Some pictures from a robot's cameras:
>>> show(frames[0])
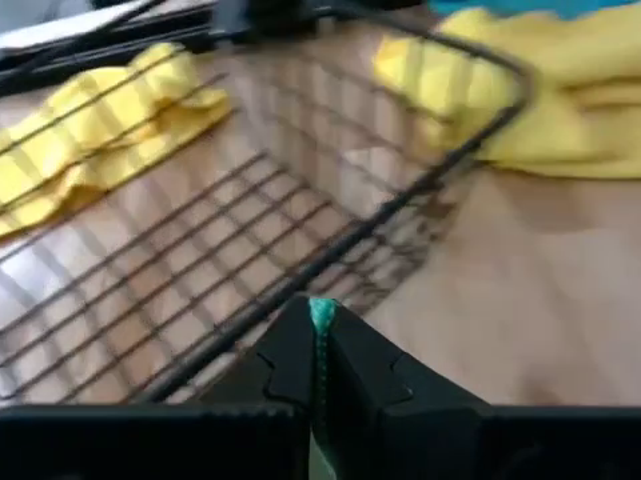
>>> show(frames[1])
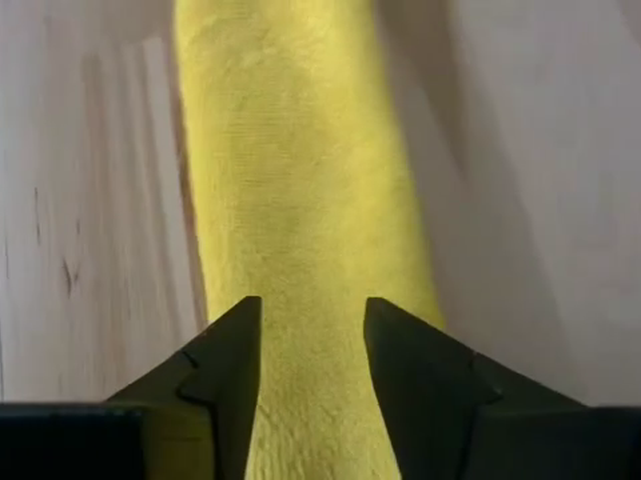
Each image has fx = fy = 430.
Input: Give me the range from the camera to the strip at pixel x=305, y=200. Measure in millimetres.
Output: ~159 millimetres
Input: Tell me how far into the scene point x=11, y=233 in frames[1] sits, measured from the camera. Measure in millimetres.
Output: ~173 millimetres
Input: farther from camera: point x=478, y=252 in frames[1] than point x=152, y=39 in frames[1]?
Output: no
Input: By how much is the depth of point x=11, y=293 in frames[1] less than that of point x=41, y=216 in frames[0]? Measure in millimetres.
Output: 162 millimetres
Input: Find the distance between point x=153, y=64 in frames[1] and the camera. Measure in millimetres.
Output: ~189 millimetres
